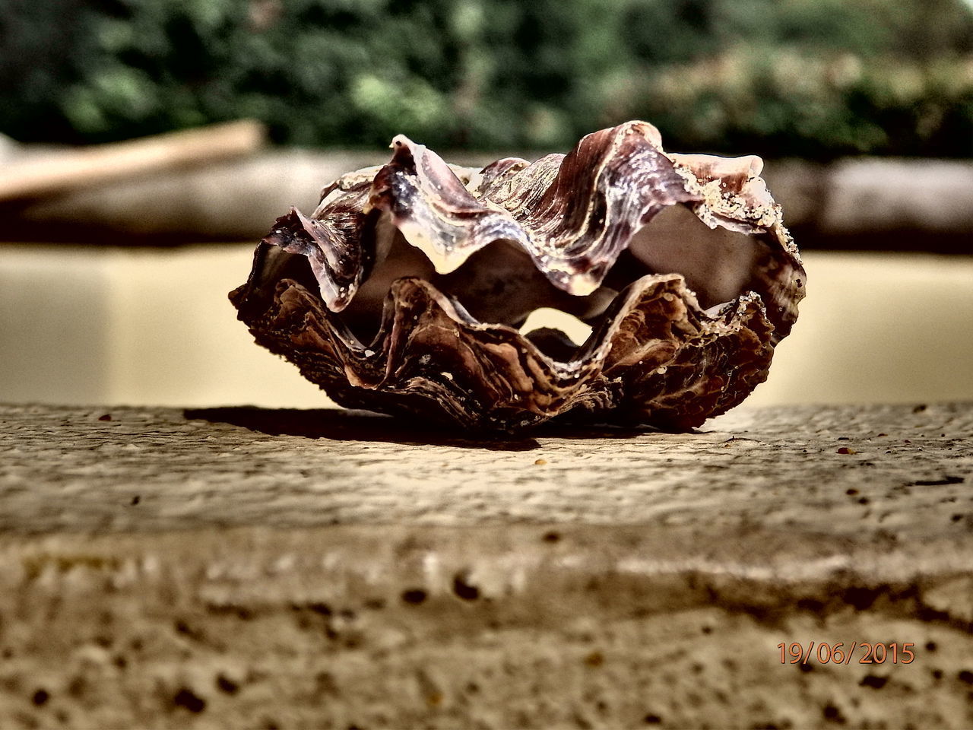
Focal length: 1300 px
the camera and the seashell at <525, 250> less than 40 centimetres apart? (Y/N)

Y

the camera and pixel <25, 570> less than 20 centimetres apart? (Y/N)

Y

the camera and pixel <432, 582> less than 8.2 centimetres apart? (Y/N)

N

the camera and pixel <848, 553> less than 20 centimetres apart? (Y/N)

Y

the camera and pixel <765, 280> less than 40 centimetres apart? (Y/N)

Y

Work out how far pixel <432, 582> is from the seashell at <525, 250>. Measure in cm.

5.9

